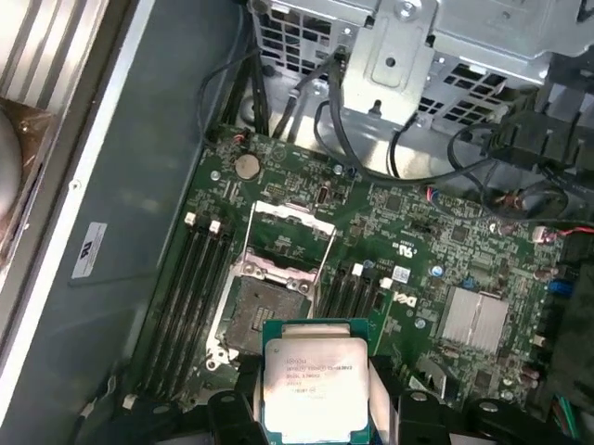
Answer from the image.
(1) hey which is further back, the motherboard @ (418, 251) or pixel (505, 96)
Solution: the motherboard @ (418, 251)
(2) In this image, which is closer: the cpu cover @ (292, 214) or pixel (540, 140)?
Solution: pixel (540, 140)
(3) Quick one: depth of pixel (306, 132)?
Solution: 320 mm
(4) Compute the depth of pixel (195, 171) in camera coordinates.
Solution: 305 mm
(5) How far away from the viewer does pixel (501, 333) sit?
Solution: 293 mm
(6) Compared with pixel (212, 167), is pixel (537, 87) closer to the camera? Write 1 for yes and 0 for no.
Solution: 1
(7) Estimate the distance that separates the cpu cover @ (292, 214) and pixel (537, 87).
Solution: 187 mm
